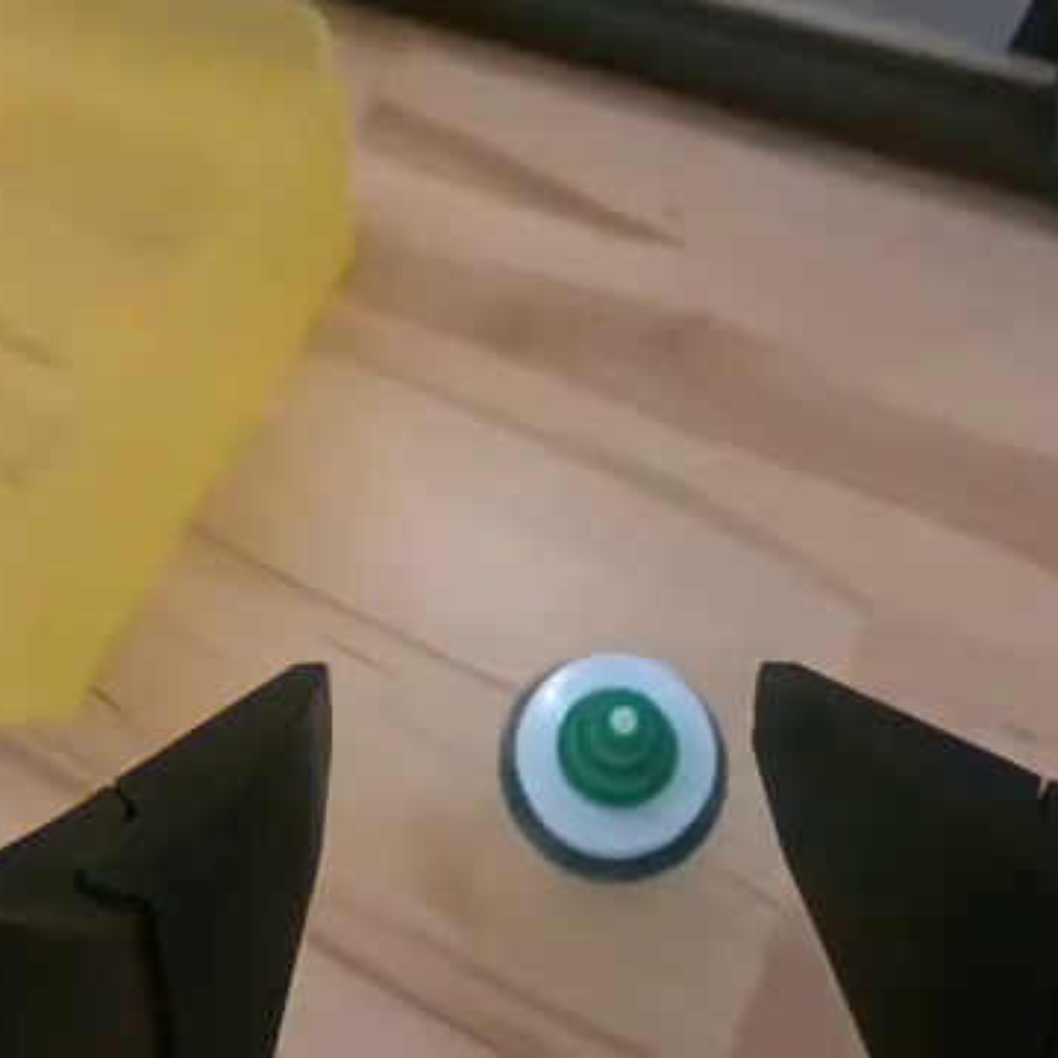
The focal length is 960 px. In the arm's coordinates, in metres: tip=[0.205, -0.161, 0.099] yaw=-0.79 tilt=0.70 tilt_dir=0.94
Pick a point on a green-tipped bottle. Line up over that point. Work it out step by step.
Green-tipped bottle: pixel (612, 768)
Spot straight below the gripper: (561, 772)
Error right in the picture ≈ 0.011 m
Error up in the picture ≈ 0.001 m
Picture right, in the arm's axes = (cos(yaw), sin(yaw)) = (cos(-0.79), sin(-0.79)) = (0.704, -0.710)
Picture up, in the arm's axes = (-sin(yaw), cos(yaw)) = (0.710, 0.704)
Move = error right × picture right + error up × picture up = 0.011 × (0.704, -0.710) + 0.001 × (0.710, 0.704) = (0.008, -0.007) m
Goal = tip + move = (0.205, -0.161) + (0.008, -0.007) = (0.213, -0.168) m
Length of the move = √(0.008² + (-0.007)²) = 0.011 m
Already lined up (within 0.02 m)? 0.011 < 0.02, so yes
